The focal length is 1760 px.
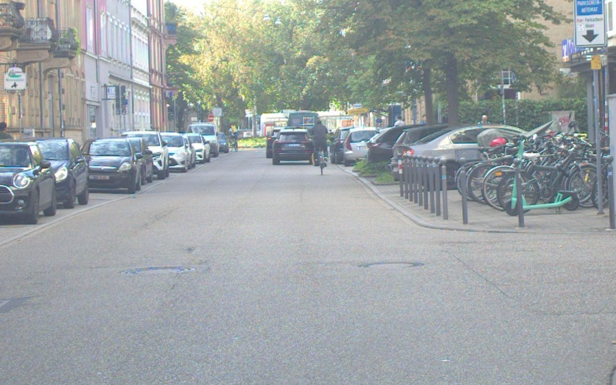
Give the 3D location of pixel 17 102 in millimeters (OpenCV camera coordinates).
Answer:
(-9104, -2818, 55054)

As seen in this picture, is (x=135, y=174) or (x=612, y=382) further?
(x=135, y=174)

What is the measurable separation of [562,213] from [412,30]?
729 inches

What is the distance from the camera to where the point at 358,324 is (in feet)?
43.8

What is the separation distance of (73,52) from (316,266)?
46.9 m

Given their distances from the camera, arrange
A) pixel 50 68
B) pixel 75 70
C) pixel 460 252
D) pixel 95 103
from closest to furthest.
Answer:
1. pixel 460 252
2. pixel 50 68
3. pixel 75 70
4. pixel 95 103

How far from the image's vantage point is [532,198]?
87.1 feet

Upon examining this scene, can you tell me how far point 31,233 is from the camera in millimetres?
27363

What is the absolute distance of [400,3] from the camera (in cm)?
4486

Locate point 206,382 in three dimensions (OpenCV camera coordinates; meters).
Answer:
(-0.60, 1.12, 10.47)

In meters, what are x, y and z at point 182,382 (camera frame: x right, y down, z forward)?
(-0.75, 1.13, 10.53)

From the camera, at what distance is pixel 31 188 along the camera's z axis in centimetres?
2987

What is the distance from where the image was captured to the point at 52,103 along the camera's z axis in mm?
63352

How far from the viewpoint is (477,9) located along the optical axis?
4368cm

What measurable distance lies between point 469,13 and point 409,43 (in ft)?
5.64

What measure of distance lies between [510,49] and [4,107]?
16.3 metres

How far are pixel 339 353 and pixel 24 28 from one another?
40621 mm

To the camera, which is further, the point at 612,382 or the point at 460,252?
the point at 460,252

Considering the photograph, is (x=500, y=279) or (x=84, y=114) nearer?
(x=500, y=279)

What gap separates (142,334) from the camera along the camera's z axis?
1307 centimetres

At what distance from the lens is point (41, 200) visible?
30.1 m

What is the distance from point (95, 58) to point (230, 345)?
64.5 metres

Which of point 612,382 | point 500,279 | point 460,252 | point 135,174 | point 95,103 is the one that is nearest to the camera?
point 612,382
